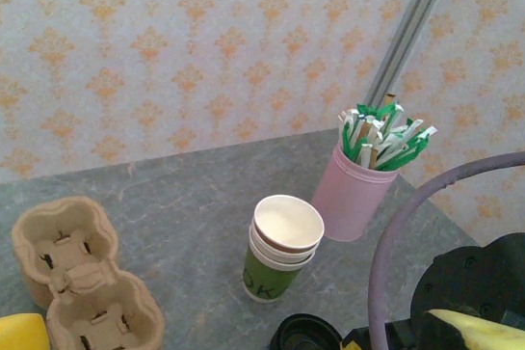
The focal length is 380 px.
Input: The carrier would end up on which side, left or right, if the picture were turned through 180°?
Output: right
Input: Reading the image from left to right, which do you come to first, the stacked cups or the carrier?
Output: the carrier
